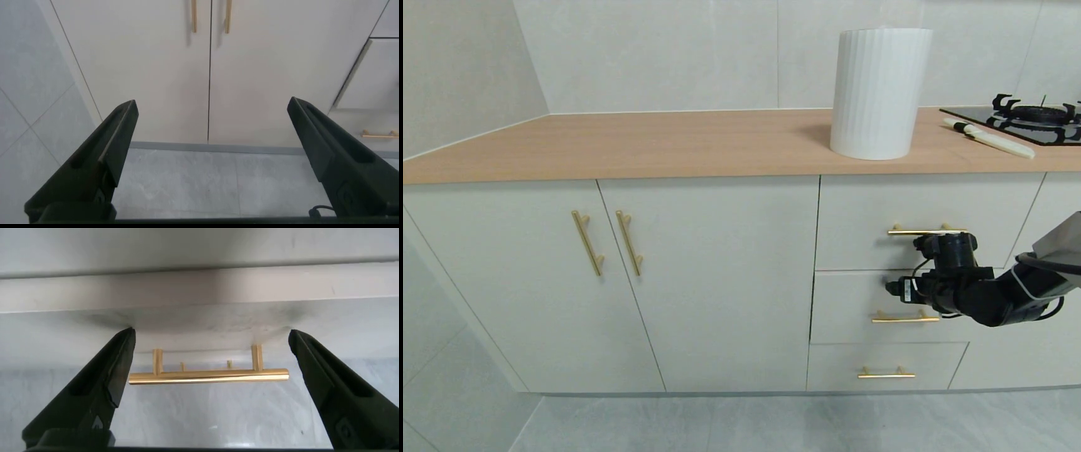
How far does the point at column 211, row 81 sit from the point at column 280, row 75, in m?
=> 0.219 meters.
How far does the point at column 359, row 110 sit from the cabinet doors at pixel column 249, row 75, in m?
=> 0.446 meters.
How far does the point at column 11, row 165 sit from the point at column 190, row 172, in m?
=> 0.613 meters.
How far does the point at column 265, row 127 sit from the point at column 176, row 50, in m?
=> 0.456 meters.
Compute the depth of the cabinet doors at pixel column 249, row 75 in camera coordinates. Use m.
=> 0.641 meters.
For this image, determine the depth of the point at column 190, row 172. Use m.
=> 0.908 meters.
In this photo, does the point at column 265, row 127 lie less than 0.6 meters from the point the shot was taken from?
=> No.
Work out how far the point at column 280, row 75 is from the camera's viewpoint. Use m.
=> 0.636 meters.
